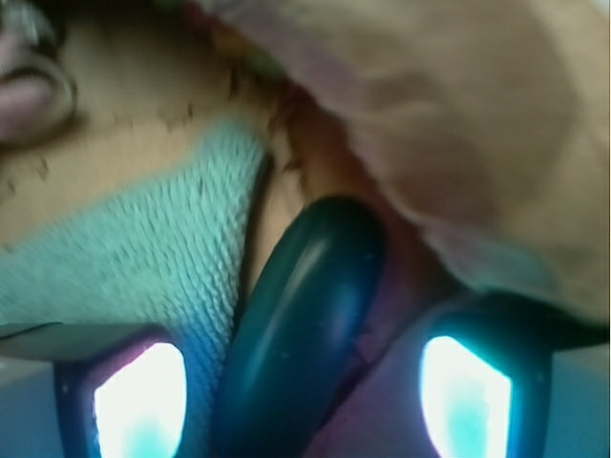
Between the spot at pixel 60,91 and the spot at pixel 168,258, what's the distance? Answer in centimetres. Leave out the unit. 6
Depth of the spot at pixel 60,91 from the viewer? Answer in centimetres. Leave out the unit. 9
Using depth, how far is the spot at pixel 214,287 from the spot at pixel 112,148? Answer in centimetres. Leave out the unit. 5
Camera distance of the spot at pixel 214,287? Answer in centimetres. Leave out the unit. 8
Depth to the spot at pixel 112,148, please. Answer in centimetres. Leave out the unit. 9
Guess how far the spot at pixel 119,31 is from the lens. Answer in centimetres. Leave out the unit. 9
